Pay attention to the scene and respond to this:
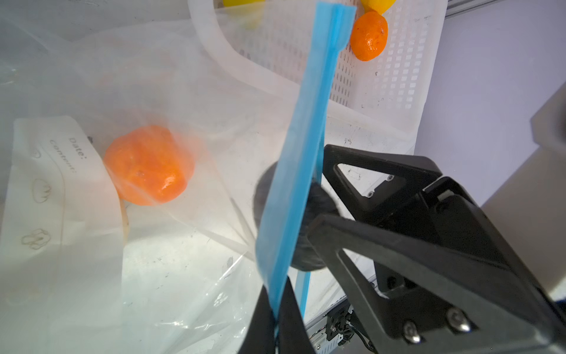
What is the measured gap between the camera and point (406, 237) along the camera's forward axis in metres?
0.083

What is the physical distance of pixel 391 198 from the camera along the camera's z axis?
0.478ft

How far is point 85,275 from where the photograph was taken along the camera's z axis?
0.179 metres

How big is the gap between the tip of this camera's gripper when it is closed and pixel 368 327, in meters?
0.051

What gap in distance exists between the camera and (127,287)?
0.663ft

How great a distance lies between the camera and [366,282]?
9.9 centimetres

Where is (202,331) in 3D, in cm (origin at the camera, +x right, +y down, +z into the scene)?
(-10.0, 19.5, 26.4)

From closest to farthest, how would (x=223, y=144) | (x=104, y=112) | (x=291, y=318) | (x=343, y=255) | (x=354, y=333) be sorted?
(x=291, y=318) < (x=343, y=255) < (x=104, y=112) < (x=223, y=144) < (x=354, y=333)

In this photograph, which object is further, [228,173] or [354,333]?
[354,333]

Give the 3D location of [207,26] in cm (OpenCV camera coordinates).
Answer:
(-3.9, -7.6, 11.0)

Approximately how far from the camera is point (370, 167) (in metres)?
0.134

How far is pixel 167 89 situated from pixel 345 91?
10.90 inches

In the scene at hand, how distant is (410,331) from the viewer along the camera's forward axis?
3.60 inches

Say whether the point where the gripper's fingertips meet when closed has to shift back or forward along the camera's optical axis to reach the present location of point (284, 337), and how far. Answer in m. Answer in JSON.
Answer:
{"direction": "back", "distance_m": 0.033}

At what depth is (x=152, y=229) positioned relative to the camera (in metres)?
0.206

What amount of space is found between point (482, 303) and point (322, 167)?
9.5cm

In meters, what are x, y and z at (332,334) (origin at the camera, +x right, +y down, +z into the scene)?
(0.129, 0.351, 0.468)

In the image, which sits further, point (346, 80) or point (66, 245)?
point (346, 80)

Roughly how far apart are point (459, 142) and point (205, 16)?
71.4 centimetres

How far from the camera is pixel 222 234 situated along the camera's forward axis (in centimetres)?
25.7

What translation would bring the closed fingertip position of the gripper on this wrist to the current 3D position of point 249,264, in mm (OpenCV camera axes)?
(-41, 73, 199)

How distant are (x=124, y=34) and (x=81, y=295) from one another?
0.718ft

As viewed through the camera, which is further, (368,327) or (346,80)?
(346,80)

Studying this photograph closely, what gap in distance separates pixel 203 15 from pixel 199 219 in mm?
189

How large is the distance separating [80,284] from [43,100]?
0.147m

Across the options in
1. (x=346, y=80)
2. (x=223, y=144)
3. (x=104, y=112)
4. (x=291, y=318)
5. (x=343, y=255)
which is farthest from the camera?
(x=346, y=80)

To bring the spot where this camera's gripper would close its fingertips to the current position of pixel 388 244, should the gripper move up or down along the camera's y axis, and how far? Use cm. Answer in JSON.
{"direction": "up", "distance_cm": 2.4}
